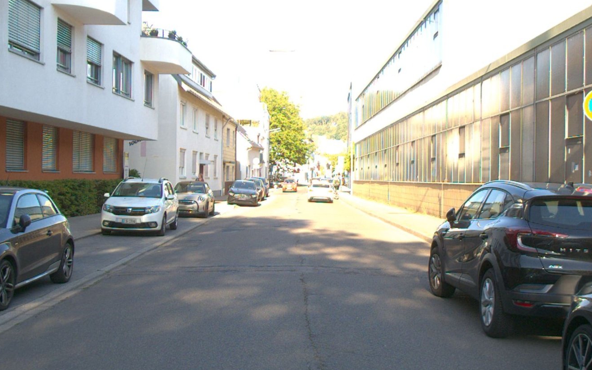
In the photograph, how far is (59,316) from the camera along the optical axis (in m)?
8.42

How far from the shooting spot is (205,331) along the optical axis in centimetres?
740

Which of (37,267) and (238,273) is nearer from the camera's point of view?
(37,267)

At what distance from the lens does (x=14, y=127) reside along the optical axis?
900 inches

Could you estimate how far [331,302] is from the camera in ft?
29.6

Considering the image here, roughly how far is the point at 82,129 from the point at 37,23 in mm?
7109

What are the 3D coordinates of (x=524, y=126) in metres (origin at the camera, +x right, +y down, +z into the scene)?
(5.89, -1.43, 18.61)

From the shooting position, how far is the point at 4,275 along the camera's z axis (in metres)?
8.71

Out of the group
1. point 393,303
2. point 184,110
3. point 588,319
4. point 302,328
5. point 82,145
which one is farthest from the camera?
point 184,110

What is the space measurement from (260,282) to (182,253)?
16.7 ft

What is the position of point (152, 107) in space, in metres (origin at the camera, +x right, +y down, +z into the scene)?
(-6.76, -3.46, 34.06)

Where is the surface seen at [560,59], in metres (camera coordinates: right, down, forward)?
(5.91, -2.67, 16.06)

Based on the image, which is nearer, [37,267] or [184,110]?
[37,267]

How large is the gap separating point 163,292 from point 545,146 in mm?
10999

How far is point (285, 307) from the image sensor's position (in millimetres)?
8742

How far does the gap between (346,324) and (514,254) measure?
186 centimetres

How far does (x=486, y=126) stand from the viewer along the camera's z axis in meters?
22.1

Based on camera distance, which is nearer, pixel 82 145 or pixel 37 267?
pixel 37 267

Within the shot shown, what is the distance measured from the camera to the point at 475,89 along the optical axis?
2364 cm

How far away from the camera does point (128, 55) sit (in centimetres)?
2973

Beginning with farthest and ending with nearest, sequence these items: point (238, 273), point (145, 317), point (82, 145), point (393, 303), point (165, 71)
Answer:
point (165, 71)
point (82, 145)
point (238, 273)
point (393, 303)
point (145, 317)

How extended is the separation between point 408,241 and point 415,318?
1118 cm

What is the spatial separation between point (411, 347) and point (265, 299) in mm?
2895
